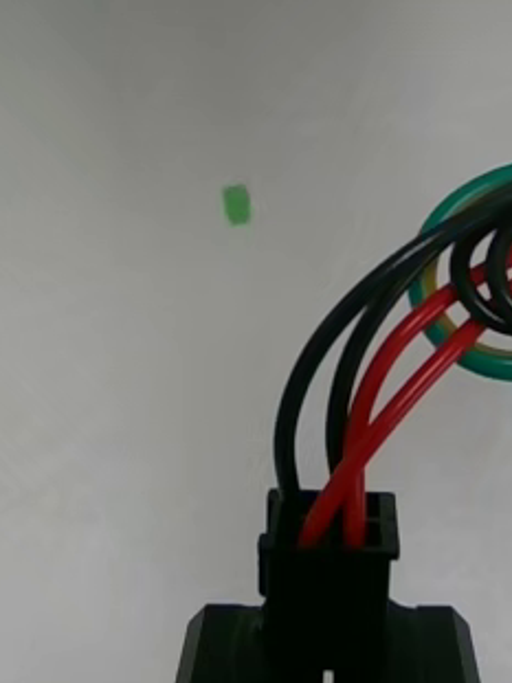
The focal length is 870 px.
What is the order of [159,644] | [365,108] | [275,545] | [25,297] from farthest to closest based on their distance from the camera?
[159,644], [25,297], [365,108], [275,545]

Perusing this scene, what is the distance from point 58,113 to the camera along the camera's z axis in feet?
0.579

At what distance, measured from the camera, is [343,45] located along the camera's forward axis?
165mm

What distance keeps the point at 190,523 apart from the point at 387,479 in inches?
1.79

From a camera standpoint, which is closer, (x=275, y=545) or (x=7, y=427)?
(x=275, y=545)

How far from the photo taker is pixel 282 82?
169 millimetres

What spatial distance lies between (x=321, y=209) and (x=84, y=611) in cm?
10.9

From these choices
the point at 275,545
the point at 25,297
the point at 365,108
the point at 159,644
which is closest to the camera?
the point at 275,545

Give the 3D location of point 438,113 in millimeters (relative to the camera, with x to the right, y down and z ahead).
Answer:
(37, -46, 167)

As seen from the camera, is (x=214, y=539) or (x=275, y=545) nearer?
(x=275, y=545)

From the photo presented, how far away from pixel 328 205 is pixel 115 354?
0.056 m

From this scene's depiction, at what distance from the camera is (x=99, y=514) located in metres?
0.205

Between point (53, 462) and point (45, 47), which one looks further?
point (53, 462)

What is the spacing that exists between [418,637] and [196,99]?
0.114m

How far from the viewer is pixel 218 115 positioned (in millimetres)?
173

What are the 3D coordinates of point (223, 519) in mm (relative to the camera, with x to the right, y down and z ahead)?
(-7, 39, 202)

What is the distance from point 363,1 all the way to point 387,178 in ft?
0.118

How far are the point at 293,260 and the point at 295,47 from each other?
0.144 ft

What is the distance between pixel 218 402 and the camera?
0.633 feet

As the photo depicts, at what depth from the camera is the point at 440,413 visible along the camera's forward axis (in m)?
0.188

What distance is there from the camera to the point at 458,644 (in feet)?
0.320

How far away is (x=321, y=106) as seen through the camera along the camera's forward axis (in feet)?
0.557

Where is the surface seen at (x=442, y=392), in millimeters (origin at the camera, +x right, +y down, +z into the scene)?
(40, 11, 186)
